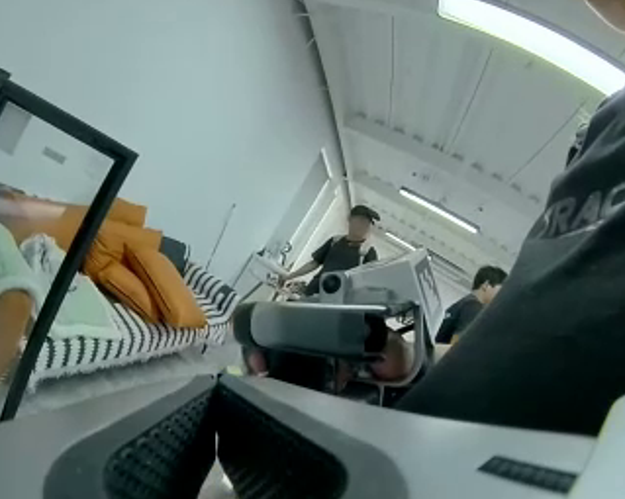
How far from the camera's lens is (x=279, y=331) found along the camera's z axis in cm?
16.3

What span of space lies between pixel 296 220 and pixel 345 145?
1314 mm

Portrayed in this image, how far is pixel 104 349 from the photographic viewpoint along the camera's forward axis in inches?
35.56

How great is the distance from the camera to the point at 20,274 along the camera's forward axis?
19.70 inches

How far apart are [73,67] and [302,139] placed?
2.458m

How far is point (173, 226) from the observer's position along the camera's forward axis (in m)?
1.913

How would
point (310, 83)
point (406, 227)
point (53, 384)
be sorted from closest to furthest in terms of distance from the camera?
point (53, 384)
point (310, 83)
point (406, 227)

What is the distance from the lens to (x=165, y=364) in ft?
5.105

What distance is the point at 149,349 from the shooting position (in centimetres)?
119.7

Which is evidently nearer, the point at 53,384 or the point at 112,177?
the point at 112,177

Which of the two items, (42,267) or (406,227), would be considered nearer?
(42,267)

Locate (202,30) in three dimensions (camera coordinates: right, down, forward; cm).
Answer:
(-52.1, -121.4, 129.5)

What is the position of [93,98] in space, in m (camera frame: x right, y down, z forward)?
(-0.915, -0.673, 0.945)

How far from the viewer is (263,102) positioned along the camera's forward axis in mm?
2144

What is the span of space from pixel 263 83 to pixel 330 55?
90.6 cm

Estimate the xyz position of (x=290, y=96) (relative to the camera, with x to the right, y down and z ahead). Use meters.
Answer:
(-0.131, -1.340, 2.444)

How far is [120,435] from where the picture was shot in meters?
0.057

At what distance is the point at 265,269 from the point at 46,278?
2907mm

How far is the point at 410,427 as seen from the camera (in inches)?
3.07

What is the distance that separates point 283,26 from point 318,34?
42.1cm

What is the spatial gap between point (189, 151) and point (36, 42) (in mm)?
1114

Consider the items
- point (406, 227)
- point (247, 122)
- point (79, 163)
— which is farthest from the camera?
point (406, 227)

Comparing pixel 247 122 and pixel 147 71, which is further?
pixel 247 122
